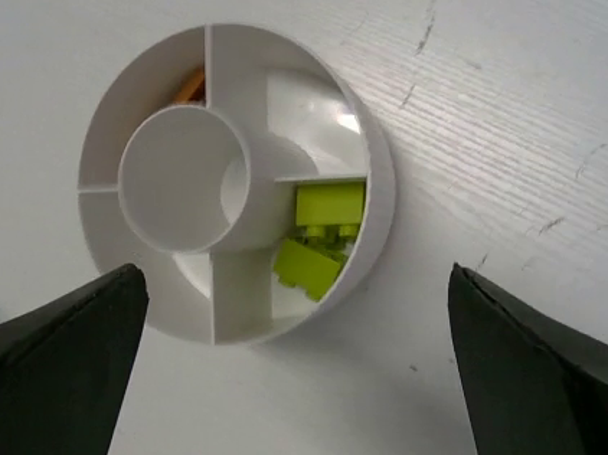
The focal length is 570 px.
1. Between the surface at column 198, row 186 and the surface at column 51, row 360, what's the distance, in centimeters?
20.4
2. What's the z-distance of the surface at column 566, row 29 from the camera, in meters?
0.293
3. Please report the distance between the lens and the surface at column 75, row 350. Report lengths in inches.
4.3
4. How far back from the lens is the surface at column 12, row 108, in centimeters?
41.6
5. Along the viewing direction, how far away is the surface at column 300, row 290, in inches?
11.9
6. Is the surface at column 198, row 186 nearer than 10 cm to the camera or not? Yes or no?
No.
